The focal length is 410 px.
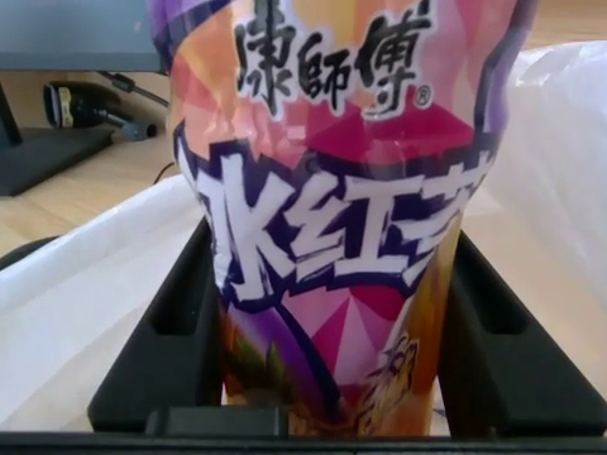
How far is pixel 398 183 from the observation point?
63 millimetres

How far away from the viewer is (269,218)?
0.213 ft

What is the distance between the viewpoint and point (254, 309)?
0.074 meters

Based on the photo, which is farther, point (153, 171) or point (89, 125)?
point (89, 125)

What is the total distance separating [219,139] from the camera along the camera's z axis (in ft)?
0.207

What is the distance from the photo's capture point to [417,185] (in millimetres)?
64

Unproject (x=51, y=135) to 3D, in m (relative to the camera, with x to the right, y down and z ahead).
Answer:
(-0.310, -0.113, 0.499)

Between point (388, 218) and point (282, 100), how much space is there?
24 millimetres

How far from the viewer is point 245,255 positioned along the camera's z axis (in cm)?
7.0

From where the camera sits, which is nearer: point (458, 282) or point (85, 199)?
point (458, 282)

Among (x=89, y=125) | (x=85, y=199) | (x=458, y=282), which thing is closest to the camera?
(x=458, y=282)

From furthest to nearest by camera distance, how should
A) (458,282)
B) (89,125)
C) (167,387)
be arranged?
(89,125) → (458,282) → (167,387)

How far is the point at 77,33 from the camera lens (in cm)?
36.2

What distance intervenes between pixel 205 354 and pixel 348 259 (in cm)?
3.2

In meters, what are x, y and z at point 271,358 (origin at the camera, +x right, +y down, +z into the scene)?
(-0.006, 0.025, 0.078)

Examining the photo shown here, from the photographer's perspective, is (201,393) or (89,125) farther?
(89,125)

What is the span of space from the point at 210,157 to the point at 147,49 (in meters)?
0.349

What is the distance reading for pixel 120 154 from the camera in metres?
0.475

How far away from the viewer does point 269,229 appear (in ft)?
0.216

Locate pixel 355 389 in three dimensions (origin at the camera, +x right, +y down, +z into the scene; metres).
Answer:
(0.010, 0.032, 0.080)

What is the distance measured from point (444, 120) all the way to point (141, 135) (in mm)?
520

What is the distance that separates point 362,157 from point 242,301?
0.034 meters

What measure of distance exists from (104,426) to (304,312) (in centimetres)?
3.6
